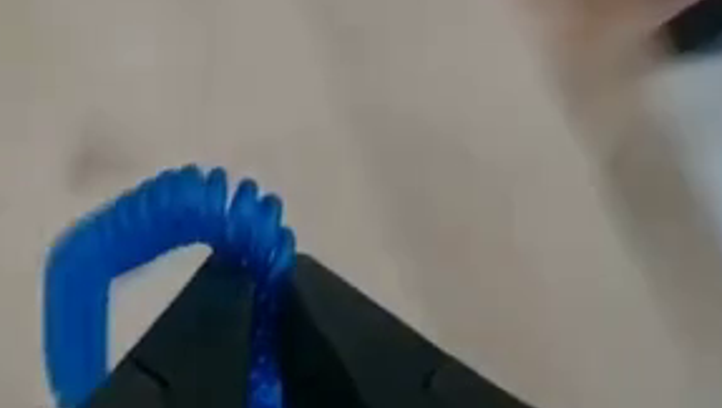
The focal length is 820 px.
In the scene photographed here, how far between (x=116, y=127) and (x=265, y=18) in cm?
6.9

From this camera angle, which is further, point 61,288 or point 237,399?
point 61,288

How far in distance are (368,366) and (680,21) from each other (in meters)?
0.32

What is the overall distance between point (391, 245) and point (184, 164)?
7.0 cm

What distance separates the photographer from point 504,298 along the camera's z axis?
27.9 cm

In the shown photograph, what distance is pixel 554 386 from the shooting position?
0.905 feet

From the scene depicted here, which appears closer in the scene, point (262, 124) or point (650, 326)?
point (262, 124)

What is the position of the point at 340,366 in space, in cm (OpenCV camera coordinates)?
(-0.2, 1.5, 7.7)

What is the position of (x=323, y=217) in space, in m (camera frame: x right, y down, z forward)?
(-0.013, 0.004, 0.259)

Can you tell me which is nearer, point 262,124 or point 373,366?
point 373,366

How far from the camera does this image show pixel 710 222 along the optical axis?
1.097 ft

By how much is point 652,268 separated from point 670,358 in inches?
1.23

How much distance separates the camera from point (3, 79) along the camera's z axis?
0.737 ft

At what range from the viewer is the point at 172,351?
75 millimetres

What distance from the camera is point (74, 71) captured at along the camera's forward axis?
0.775ft

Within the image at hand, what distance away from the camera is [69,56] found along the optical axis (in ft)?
0.78

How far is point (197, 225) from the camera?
0.332 ft

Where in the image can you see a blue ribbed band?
(149, 283)
